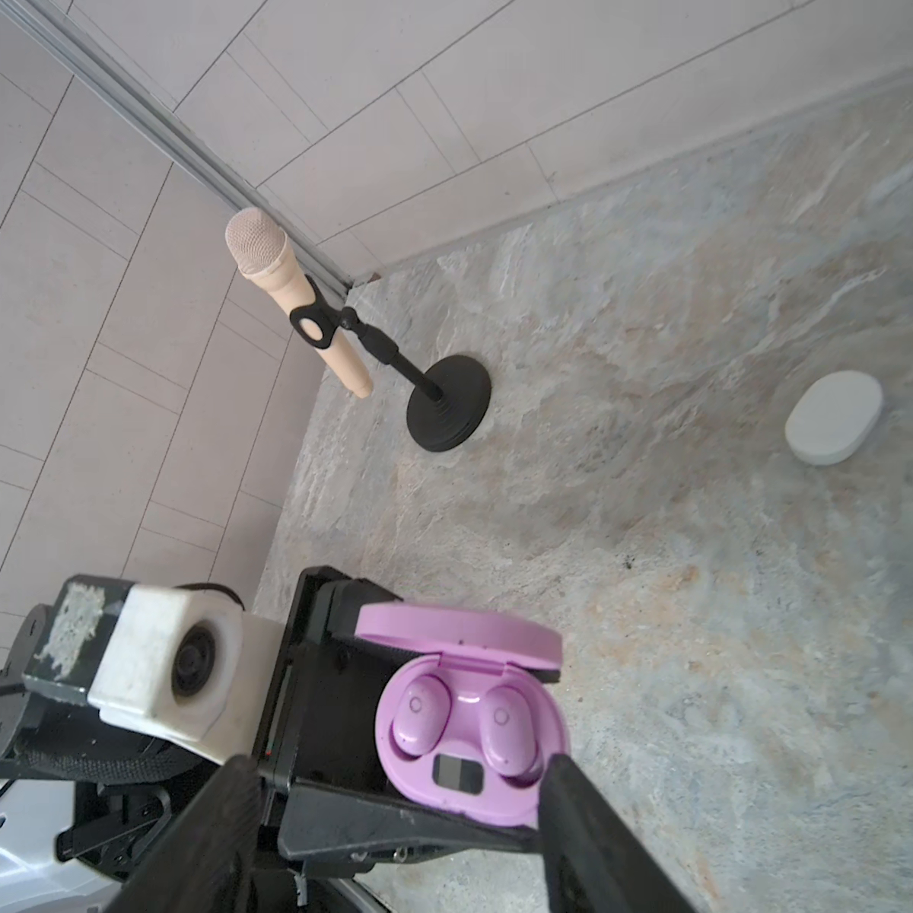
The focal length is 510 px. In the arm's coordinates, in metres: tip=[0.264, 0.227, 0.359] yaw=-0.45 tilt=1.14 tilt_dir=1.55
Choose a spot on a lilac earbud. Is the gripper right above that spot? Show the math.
Lilac earbud: pixel (422, 714)
Spot straight below the gripper: (765, 793)
Gap right in the picture ≈ -0.027 m
Gap up in the picture ≈ 0.016 m
Picture right, in the arm's axes = (cos(yaw), sin(yaw)) = (cos(-0.45), sin(-0.45)) = (0.900, -0.435)
Picture up, in the arm's axes = (-sin(yaw), cos(yaw)) = (0.435, 0.900)
Move = gap right × picture right + gap up × picture up = -0.027 × (0.900, -0.435) + 0.016 × (0.435, 0.900) = (-0.017, 0.026) m
Target = tip + move = (0.264, 0.227) + (-0.017, 0.026) = (0.247, 0.253) m
Distance to move = √((-0.017)² + 0.026²) = 0.031 m
Lined up (within 0.02 m)? 0.031 ≥ 0.02, so no
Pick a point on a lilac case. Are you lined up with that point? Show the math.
Lilac case: pixel (483, 648)
Spot straight below the gripper: (765, 793)
Gap right in the picture ≈ -0.001 m
Gap up in the picture ≈ 0.028 m
Picture right, in the arm's axes = (cos(yaw), sin(yaw)) = (cos(-0.45), sin(-0.45)) = (0.900, -0.435)
Picture up, in the arm's axes = (-sin(yaw), cos(yaw)) = (0.435, 0.900)
Move = gap right × picture right + gap up × picture up = -0.001 × (0.900, -0.435) + 0.028 × (0.435, 0.900) = (0.011, 0.026) m
Target = tip + move = (0.264, 0.227) + (0.011, 0.026) = (0.275, 0.253) m
Distance to move = √(0.011² + 0.026²) = 0.028 m
Lined up (within 0.02 m)? 0.028 ≥ 0.02, so no
